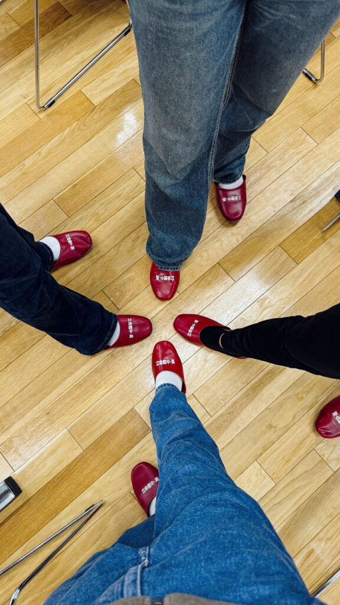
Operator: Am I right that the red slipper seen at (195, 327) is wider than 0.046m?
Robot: Yep.
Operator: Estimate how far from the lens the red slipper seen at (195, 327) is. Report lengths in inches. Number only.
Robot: 71.3
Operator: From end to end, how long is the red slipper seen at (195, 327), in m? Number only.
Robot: 0.252
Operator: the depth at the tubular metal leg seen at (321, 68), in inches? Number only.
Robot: 76.0
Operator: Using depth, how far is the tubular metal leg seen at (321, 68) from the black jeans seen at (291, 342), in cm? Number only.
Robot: 102.9
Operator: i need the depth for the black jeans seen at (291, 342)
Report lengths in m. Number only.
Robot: 1.417
